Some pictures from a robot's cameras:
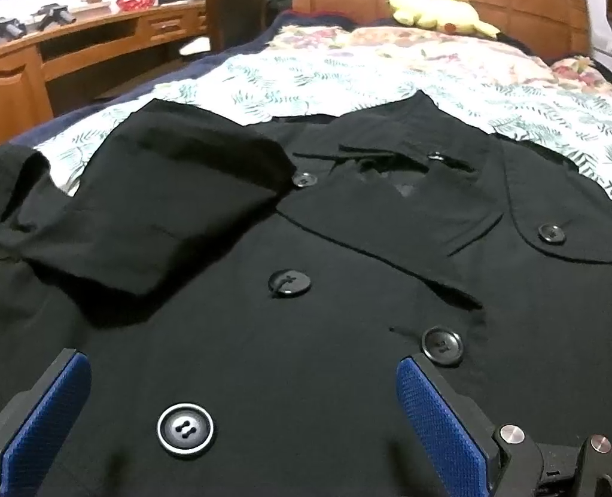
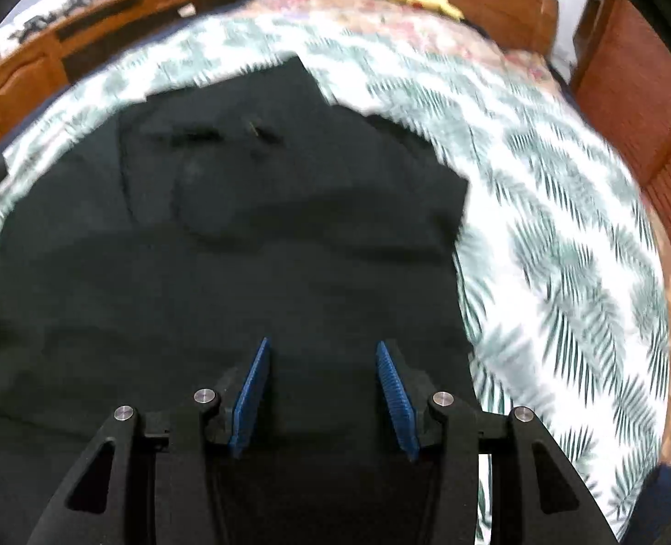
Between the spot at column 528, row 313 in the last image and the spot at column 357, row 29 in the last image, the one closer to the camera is the spot at column 528, row 313 in the last image.
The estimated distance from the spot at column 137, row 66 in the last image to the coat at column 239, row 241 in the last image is twenty-one inches.
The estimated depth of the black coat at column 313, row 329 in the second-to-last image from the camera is seven inches.
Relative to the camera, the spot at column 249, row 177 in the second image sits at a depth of eight inches.
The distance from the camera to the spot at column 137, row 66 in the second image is thirteen inches.
